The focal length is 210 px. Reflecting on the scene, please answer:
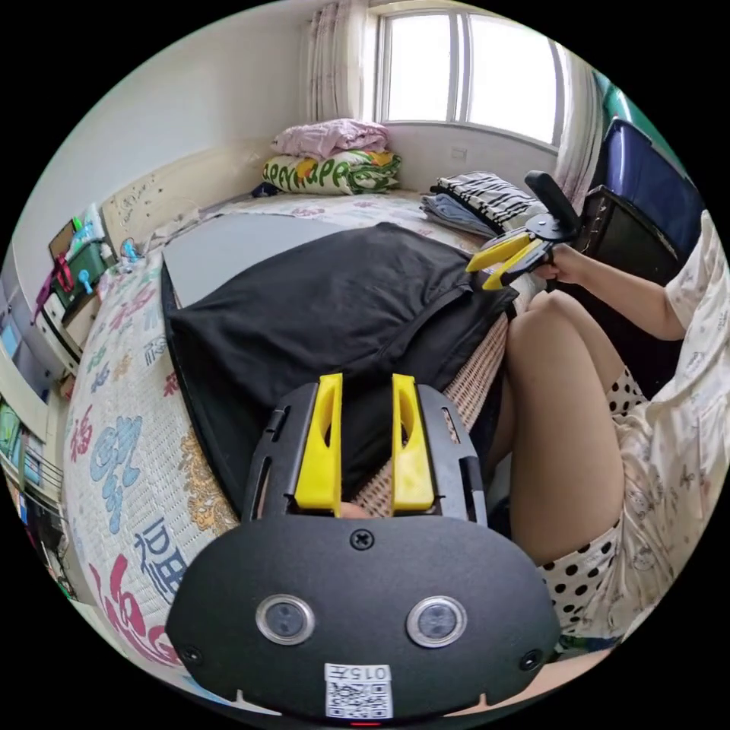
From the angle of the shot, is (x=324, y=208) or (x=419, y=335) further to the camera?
(x=324, y=208)

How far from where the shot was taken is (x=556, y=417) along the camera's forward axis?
0.27 metres

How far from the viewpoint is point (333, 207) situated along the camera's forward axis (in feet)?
3.22

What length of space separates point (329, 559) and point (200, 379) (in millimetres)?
339

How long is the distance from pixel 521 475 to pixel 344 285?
0.51 m

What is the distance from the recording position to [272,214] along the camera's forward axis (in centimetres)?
92.8

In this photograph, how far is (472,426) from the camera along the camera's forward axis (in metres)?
0.30

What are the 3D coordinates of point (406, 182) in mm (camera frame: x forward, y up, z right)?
(1546, 1834, 379)

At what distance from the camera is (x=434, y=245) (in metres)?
0.52

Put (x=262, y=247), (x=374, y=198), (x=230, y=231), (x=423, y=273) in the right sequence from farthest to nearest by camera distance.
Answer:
(x=374, y=198)
(x=230, y=231)
(x=262, y=247)
(x=423, y=273)

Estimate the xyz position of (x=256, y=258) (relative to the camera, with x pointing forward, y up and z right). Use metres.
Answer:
(0.516, 0.328, -0.318)

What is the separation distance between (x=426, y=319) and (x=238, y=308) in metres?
0.35

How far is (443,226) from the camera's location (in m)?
0.79

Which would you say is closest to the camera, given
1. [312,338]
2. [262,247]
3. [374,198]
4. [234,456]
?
[234,456]

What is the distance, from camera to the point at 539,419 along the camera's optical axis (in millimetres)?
303

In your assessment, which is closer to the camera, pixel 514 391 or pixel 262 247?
pixel 514 391

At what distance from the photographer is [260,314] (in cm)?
35.2

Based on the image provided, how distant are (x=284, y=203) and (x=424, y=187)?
126.6 centimetres

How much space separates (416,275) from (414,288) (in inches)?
2.23

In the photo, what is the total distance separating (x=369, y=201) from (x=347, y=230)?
846 mm

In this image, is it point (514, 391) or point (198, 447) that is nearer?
point (198, 447)

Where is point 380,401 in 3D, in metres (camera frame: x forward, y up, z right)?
(0.265, -0.035, 0.017)

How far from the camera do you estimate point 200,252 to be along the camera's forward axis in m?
0.66
